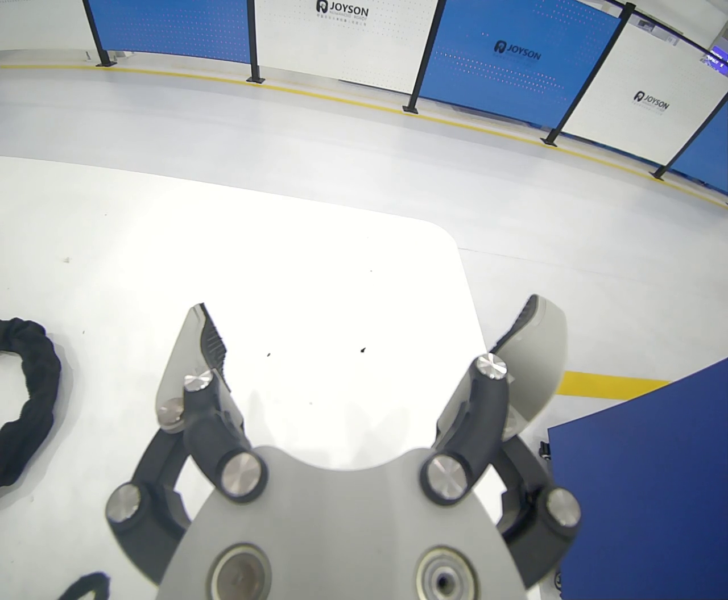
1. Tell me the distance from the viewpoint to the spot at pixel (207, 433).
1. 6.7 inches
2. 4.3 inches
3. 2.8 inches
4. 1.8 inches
3.
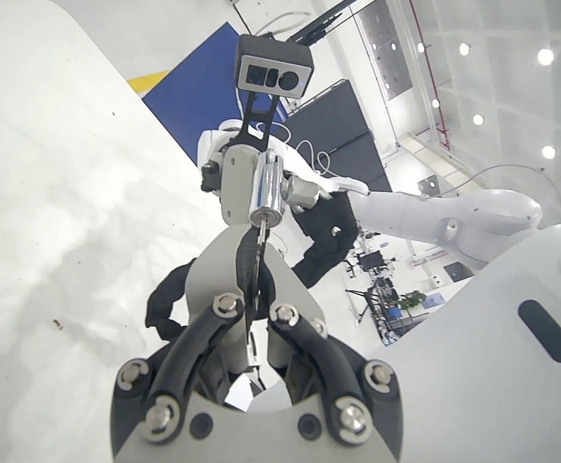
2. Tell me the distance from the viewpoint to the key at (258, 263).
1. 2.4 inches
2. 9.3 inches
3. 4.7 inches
3.
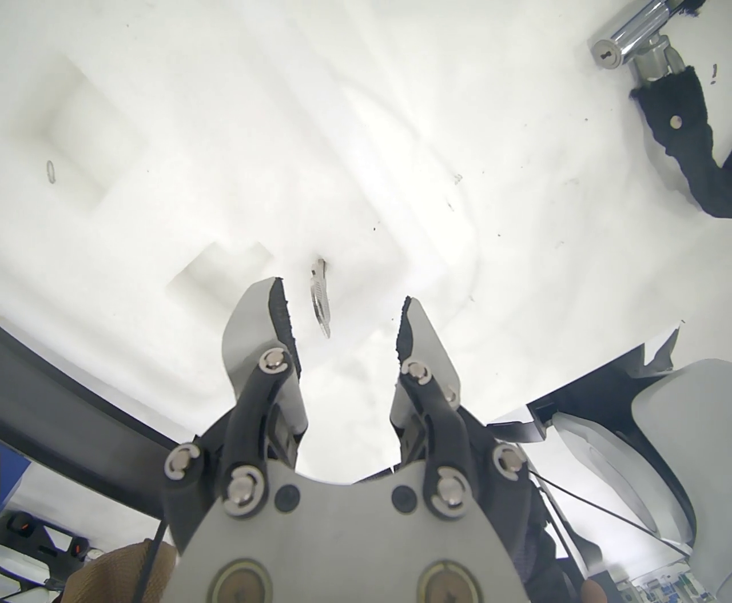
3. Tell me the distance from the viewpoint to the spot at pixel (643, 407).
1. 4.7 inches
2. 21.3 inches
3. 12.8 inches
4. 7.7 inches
3.
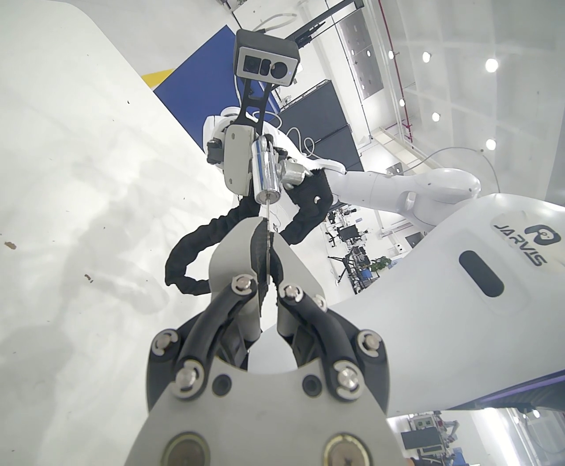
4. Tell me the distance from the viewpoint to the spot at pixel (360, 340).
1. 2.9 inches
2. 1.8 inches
1.
